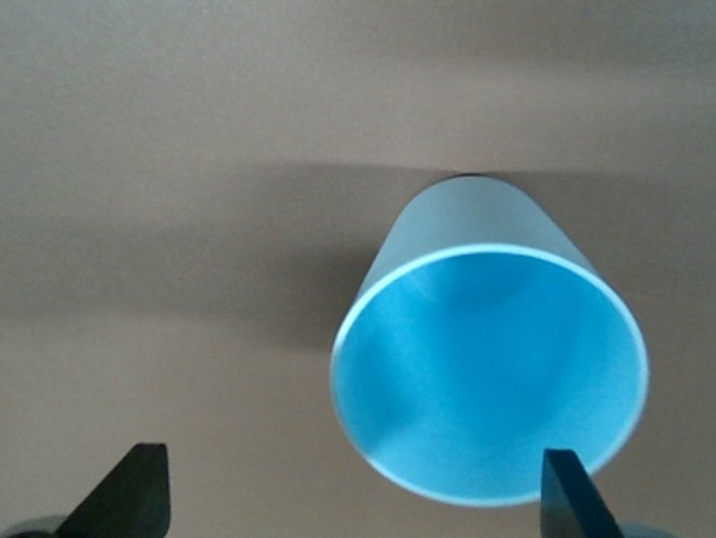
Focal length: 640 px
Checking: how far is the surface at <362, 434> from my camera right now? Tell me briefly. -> Roughly 16.5cm from the viewpoint.
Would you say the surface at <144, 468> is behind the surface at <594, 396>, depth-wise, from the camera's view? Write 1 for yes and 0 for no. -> 0
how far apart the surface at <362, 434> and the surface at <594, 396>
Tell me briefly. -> ~6.5cm
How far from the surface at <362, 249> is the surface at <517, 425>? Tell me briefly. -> ~8.2cm
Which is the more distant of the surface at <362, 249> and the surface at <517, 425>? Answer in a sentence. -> The surface at <362, 249> is the more distant one.
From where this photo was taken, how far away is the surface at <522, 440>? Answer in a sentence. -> It's roughly 18.6cm from the lens.
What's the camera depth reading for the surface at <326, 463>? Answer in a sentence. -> The depth is 27.8cm.
